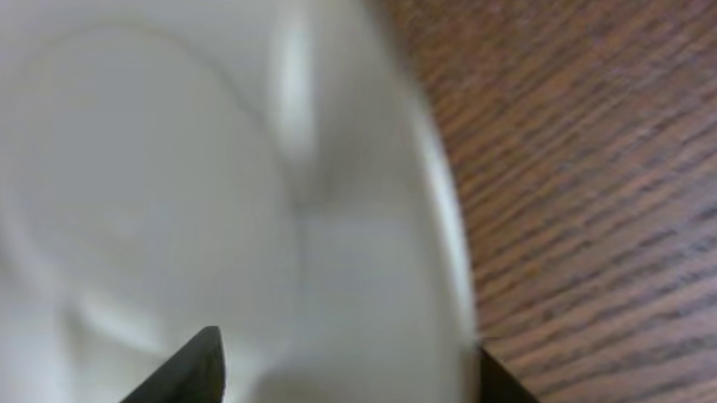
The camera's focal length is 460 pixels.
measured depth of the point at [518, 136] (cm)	9
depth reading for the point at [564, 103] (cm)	9
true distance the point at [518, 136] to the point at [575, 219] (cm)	2
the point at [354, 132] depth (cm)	10
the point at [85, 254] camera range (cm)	13
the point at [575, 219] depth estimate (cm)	10
